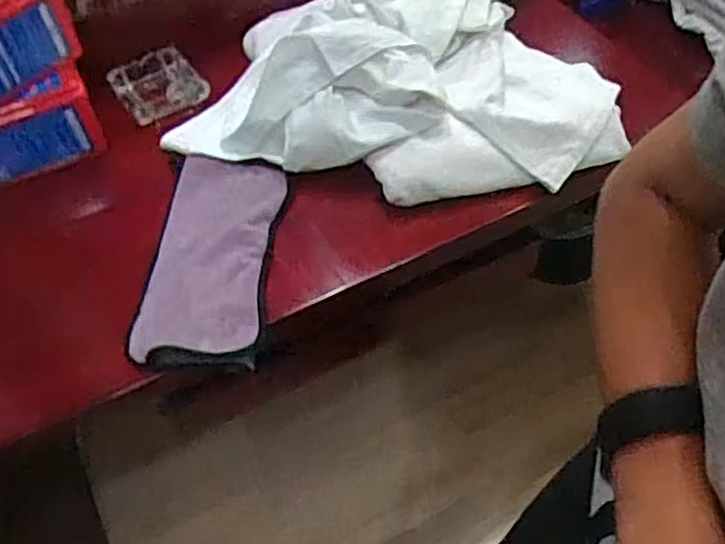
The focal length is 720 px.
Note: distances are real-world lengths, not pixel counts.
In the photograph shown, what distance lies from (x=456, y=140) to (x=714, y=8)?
2.353 feet

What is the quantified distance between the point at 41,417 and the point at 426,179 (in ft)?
2.473

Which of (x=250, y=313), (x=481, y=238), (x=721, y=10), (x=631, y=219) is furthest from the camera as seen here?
(x=721, y=10)

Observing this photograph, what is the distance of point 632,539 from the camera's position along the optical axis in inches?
12.94

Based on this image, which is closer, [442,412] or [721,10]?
[721,10]

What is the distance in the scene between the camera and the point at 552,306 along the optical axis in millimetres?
1524

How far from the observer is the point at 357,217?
859mm

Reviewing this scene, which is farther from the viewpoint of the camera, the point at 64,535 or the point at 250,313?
the point at 64,535

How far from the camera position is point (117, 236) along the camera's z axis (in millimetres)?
1075

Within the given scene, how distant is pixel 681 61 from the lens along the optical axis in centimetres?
128.8

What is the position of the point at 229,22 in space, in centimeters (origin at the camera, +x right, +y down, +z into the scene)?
(-20.8, -39.5, 116.8)

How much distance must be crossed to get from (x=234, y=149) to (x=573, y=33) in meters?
0.629

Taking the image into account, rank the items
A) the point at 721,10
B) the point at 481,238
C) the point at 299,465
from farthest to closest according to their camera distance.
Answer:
the point at 299,465 → the point at 721,10 → the point at 481,238

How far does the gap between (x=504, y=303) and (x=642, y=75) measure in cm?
52.5

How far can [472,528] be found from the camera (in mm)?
1381

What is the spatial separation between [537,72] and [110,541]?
1090 mm

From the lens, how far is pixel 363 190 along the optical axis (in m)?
0.874

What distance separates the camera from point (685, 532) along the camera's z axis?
1.018 feet

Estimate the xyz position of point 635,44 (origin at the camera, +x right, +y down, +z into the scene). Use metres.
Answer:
(0.516, -0.426, 1.329)

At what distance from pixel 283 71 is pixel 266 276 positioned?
257 millimetres

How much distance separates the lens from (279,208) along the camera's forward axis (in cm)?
86.4

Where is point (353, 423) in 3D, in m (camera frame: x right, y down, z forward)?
(-0.016, 0.315, 1.481)

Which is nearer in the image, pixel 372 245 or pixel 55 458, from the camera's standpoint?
pixel 372 245
